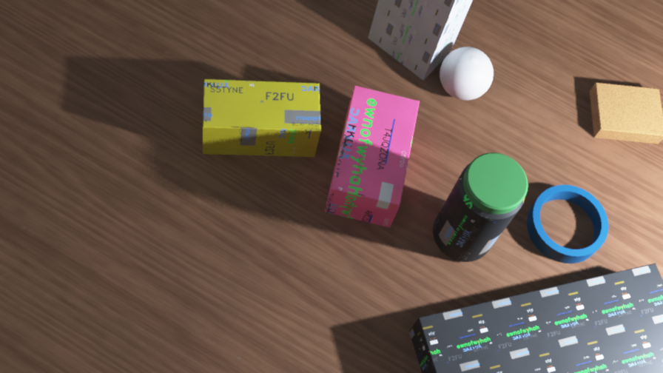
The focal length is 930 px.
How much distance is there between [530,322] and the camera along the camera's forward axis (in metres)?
1.023

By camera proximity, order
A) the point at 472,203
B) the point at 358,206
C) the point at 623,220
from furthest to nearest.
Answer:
the point at 623,220 > the point at 358,206 > the point at 472,203

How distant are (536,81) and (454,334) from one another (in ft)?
1.296

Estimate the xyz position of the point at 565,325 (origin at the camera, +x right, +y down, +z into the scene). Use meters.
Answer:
(0.257, 0.152, 1.027)

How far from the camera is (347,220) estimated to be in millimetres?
1106

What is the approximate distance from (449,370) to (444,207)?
0.606 feet

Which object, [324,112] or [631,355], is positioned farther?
[324,112]

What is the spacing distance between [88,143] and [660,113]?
2.358 feet

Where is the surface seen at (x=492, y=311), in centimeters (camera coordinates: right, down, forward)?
(17.6, 13.6, 102.3)

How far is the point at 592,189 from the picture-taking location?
116.8 centimetres

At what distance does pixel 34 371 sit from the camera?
98.5cm

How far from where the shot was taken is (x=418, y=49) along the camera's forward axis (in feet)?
3.826

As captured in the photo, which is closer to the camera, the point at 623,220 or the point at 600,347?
the point at 600,347

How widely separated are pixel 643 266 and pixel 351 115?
0.377 meters

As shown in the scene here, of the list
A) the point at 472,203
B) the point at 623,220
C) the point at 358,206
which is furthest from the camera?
the point at 623,220

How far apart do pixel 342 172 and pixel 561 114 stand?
0.332 metres

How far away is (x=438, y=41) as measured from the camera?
112.6cm

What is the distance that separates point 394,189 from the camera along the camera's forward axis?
3.474ft

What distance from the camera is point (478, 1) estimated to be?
4.178ft

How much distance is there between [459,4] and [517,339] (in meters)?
0.387

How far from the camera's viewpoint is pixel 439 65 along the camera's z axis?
1219 millimetres

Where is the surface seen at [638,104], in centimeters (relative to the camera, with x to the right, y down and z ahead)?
(39.5, -10.5, 120.4)
